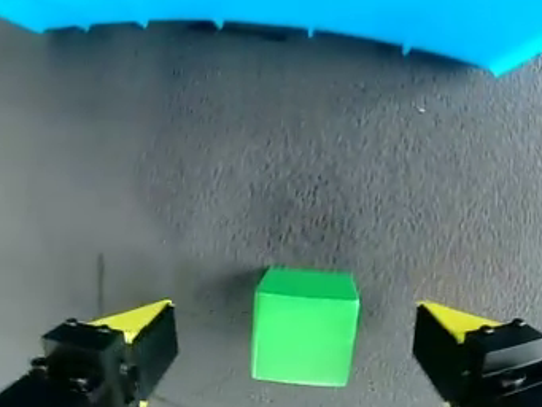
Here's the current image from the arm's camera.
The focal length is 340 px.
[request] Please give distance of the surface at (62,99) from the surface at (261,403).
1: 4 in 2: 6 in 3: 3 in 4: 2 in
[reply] 2
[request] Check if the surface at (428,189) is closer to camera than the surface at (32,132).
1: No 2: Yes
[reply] 2
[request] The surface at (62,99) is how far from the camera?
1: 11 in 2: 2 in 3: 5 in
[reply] 3
